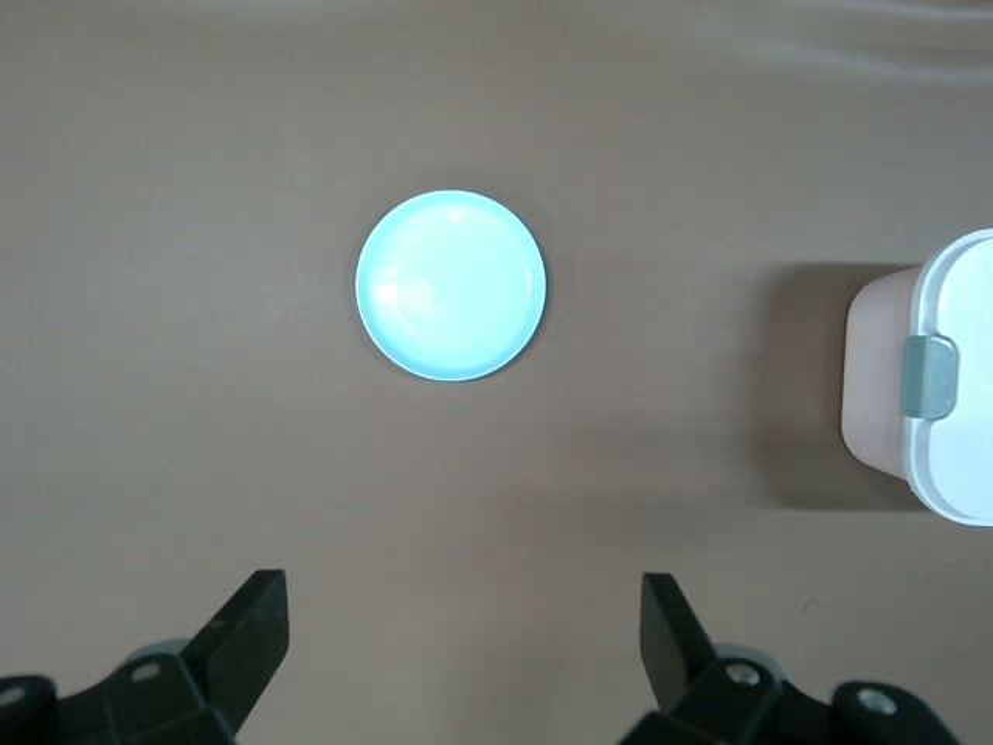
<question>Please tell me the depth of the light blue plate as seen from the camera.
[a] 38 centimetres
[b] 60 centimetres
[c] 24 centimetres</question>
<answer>[b] 60 centimetres</answer>
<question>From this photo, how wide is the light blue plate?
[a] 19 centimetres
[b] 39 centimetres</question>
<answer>[a] 19 centimetres</answer>
